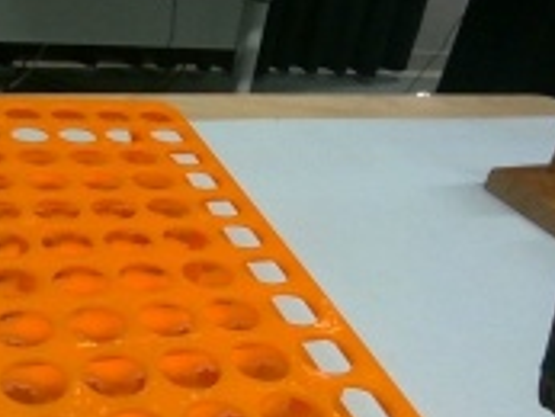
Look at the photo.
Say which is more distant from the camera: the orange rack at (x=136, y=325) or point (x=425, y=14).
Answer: I think point (x=425, y=14).
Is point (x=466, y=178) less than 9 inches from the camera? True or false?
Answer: False.
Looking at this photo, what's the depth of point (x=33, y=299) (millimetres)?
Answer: Somewhere near 208 millimetres.
